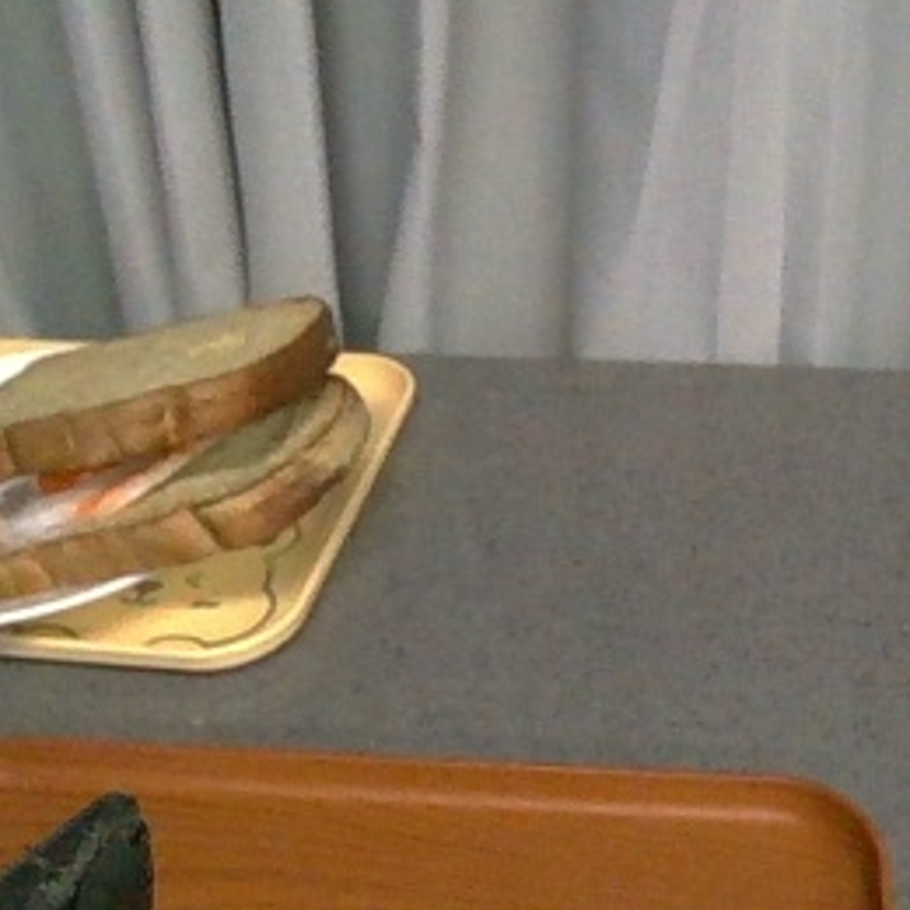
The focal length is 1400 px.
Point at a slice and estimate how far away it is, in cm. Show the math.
Position in the image: (274, 467)
Edge pixels: (4, 600), (367, 426)
Apparent size = sqrt((367 - 4)^2 + (600 - 426)^2) = 403 px
Physical size ≈ 14.0 cm
Distance from the camera = focal length * physical size / apparent size = 1400 * 14.0 / 403 = 48.6 cm
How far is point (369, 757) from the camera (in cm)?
45.7
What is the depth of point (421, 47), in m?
0.603
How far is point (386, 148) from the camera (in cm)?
64.8
